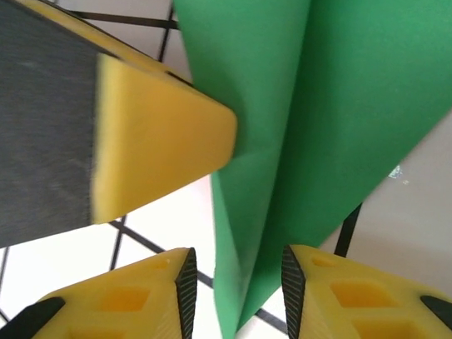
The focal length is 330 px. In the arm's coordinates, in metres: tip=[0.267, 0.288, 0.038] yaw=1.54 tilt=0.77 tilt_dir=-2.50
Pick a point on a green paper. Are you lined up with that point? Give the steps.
Green paper: pixel (376, 28)
Going straight down, the gripper lands at: (266, 252)
Offset right in the picture ≈ 0.037 m
Offset up in the picture ≈ 0.070 m
Picture right, in the arm's axes = (cos(yaw), sin(yaw)) = (cos(1.54), sin(1.54)) = (0.031, 1.000)
Picture up, in the arm's axes = (-sin(yaw), cos(yaw)) = (-1.000, 0.031)
Move = offset right * picture right + offset up * picture up = 0.037 * (0.031, 1.000) + 0.070 * (-1.000, 0.031) = (-0.069, 0.039) m
New position = tip + move = (0.267, 0.288) + (-0.069, 0.039) = (0.198, 0.327) m
Distance to move = sqrt((-0.069)^2 + 0.039^2) = 0.079 m
Lined up (within 0.02 m)? 0.079 >= 0.02, so no
